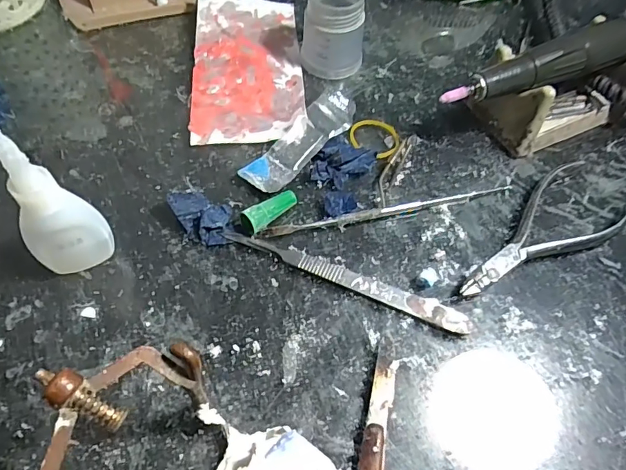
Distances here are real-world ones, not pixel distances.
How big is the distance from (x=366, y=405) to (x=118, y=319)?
4.96 inches

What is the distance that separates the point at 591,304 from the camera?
0.246 metres

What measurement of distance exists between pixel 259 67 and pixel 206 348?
204mm

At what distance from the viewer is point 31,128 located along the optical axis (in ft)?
0.958

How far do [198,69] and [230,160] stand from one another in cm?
8.4

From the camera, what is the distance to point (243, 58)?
33.3 centimetres

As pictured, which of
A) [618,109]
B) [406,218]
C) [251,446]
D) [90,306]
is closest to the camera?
[251,446]

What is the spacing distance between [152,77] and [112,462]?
24.1 centimetres

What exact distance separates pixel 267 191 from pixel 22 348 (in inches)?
5.67

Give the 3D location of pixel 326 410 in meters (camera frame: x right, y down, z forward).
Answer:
(0.006, 0.079, 0.211)

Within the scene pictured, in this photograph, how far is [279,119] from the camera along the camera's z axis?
0.302 meters

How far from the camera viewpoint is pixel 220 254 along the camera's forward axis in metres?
0.250

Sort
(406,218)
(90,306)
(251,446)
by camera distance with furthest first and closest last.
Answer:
(406,218)
(90,306)
(251,446)

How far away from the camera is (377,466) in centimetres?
19.2

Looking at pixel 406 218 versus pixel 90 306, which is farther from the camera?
pixel 406 218

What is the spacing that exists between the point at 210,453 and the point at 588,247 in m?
0.227

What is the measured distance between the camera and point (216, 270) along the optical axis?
0.809ft

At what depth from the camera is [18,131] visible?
0.290 metres

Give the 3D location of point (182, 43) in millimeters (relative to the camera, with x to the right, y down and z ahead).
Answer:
(-96, -140, 343)

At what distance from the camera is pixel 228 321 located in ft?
0.758

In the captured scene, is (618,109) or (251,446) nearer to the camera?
(251,446)

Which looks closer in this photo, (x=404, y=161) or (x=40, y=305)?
(x=40, y=305)

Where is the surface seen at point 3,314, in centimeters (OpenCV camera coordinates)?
(-15.0, 3.9, 22.6)
